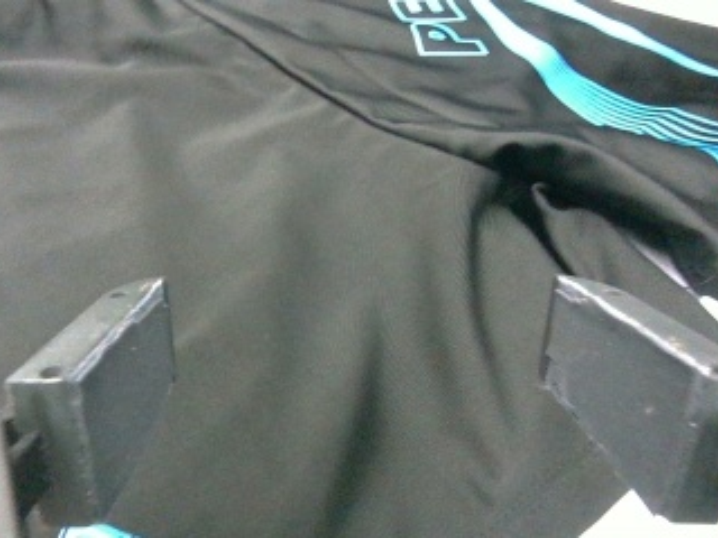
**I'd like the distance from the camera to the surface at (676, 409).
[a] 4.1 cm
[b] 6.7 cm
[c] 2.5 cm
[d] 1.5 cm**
[b] 6.7 cm

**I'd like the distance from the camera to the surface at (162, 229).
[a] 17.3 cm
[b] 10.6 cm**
[a] 17.3 cm

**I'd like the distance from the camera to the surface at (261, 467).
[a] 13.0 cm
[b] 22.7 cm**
[a] 13.0 cm

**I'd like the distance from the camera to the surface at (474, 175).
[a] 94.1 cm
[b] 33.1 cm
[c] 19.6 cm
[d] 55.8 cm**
[c] 19.6 cm

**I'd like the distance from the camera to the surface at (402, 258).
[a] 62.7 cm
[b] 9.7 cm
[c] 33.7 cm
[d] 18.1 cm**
[d] 18.1 cm

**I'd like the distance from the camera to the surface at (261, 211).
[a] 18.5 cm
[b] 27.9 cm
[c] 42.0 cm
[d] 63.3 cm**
[a] 18.5 cm

